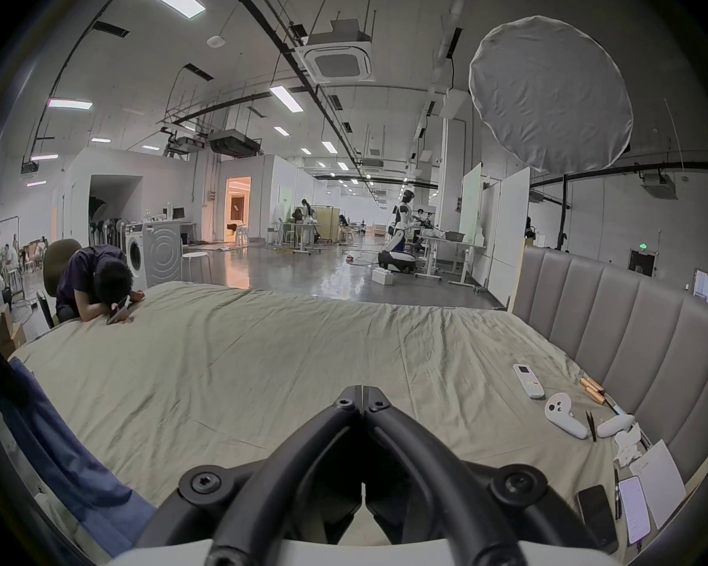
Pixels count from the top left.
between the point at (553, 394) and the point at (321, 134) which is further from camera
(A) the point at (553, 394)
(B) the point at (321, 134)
B
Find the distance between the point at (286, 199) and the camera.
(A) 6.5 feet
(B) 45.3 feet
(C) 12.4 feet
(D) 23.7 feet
D
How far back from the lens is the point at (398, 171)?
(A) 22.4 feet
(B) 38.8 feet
A
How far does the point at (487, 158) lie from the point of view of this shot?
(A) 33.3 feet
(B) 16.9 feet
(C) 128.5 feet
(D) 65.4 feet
B
